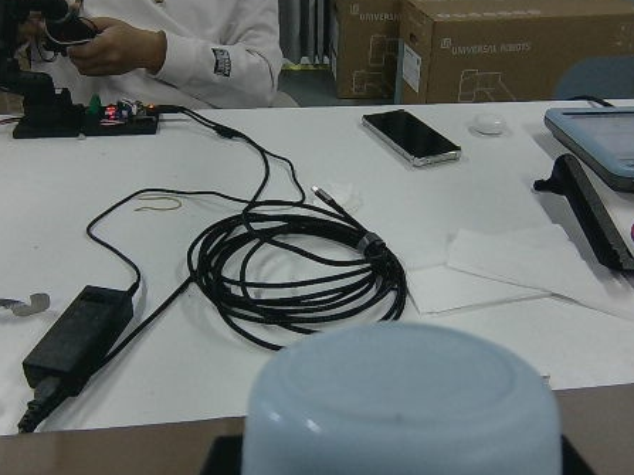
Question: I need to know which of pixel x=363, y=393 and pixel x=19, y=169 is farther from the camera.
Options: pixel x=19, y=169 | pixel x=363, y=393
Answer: pixel x=19, y=169

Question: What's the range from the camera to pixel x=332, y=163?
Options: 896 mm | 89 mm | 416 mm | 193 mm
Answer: 896 mm

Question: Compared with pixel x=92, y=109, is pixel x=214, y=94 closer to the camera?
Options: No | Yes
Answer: No

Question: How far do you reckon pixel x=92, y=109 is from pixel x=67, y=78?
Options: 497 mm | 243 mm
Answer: 243 mm

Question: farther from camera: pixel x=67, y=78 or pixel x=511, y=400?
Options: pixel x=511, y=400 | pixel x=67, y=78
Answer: pixel x=67, y=78

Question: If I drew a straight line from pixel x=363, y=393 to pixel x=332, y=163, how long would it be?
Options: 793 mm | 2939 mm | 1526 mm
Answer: 793 mm

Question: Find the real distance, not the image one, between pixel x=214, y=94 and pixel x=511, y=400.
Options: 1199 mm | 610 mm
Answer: 1199 mm

